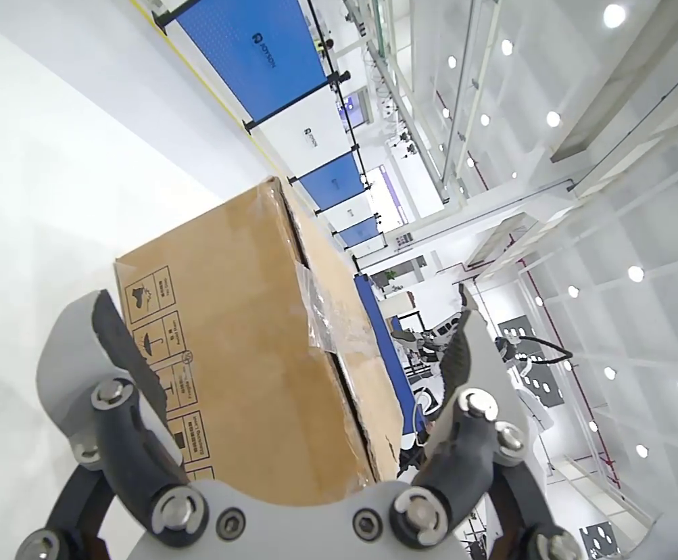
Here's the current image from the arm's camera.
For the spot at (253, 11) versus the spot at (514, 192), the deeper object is the spot at (514, 192).
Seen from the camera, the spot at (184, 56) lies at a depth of 2.70 m.
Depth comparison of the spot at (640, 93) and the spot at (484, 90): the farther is the spot at (484, 90).
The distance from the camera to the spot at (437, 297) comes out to 8.04 m.
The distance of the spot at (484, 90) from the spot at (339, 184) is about 3.73 m.
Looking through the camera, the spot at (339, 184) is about 5.44 m away.
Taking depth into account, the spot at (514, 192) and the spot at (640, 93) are 2.14 m apart.
